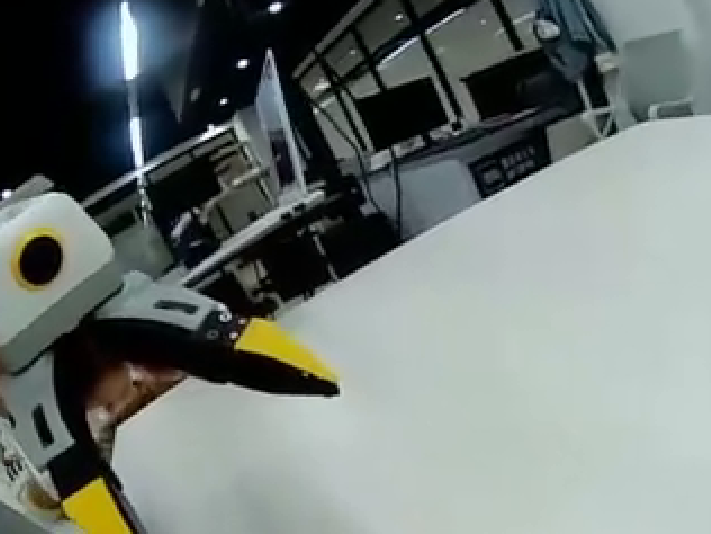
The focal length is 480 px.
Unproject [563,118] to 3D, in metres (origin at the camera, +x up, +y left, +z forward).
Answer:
(0.765, -0.988, 2.102)

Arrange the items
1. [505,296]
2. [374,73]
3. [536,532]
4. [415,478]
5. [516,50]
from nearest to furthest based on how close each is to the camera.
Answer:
[536,532] < [415,478] < [505,296] < [516,50] < [374,73]

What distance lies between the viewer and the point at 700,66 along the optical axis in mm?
1620

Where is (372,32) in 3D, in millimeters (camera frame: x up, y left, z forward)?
(2361, -145, 4364)

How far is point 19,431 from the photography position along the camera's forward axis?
0.164 m

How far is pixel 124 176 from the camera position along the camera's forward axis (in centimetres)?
497.5

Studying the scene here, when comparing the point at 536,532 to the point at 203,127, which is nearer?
the point at 536,532

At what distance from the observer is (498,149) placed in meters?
2.063

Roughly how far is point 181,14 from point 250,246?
1.254 ft

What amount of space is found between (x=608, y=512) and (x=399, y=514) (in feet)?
0.318

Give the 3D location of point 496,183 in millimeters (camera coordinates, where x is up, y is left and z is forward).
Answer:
(398, -633, 2105)

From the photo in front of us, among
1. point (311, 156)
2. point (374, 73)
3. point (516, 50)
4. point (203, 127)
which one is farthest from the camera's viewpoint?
point (203, 127)

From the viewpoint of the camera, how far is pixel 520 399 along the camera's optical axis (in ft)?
0.792

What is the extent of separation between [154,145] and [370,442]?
5432mm

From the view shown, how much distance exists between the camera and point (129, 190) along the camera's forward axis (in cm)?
504.7

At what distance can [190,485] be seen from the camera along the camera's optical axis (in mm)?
312

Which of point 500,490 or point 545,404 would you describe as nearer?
point 500,490

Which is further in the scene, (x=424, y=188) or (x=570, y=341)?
(x=424, y=188)

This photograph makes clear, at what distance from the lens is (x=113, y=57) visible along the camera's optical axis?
3238mm

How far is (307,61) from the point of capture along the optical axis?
5.060m

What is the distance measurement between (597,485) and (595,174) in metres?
0.577

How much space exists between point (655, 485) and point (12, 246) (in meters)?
0.285

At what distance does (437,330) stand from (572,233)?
188mm
